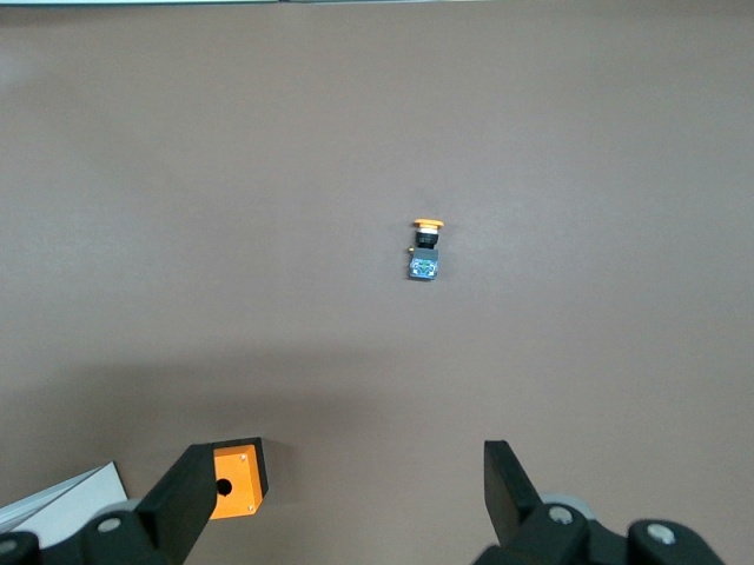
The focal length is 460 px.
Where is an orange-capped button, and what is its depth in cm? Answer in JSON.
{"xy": [424, 250], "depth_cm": 59.2}
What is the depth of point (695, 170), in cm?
61.1
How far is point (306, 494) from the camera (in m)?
0.629
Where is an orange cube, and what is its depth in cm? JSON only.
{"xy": [236, 483], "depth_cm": 56.6}
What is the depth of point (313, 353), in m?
0.626
